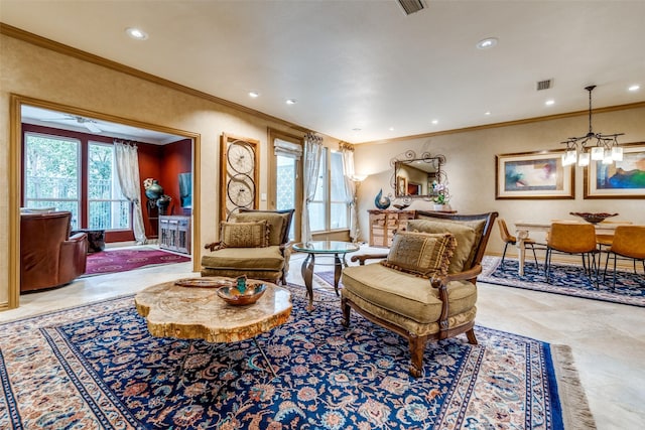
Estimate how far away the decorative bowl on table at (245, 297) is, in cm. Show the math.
Edge pixels: (217, 295), (266, 289)
Actual size ≈ 30.5 cm
Size in pixels = √((266 − 217)² + (295 − 289)²) = 49 px
Focal length ≈ 290 px
Depth = focal length × actual size / size in pixels = 290 × 30.5 / 49 = 180.5 cm
